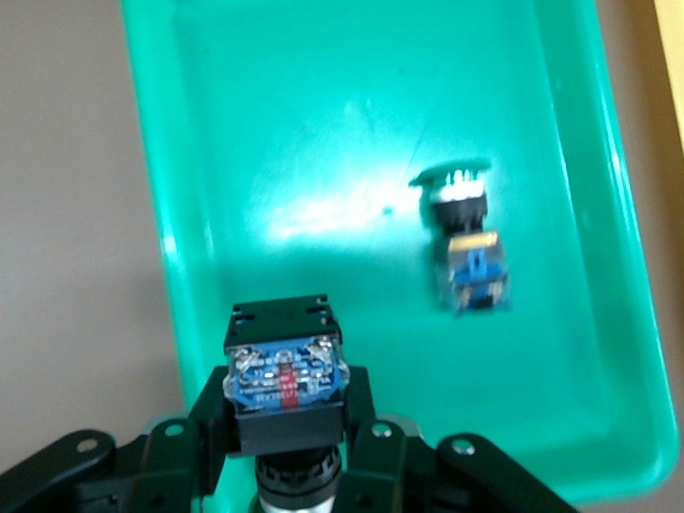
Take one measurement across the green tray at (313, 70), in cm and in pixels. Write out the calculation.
Physical size ≈ 25.2 cm
Edges: (162, 255), (626, 181)
Size in the image = sqrt((626 - 162)^2 + (255 - 181)^2) = 470 px
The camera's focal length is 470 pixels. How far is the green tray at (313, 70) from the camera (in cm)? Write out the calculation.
Distance from the camera = focal length * physical size / size in the image = 470 * 25.2 / 470 = 25.2 cm
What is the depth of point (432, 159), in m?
0.274
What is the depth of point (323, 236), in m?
0.275
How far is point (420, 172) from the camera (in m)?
0.274
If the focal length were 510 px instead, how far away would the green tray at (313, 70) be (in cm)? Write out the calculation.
Distance from the camera = focal length * physical size / size in the image = 510 * 25.2 / 470 = 27.3 cm
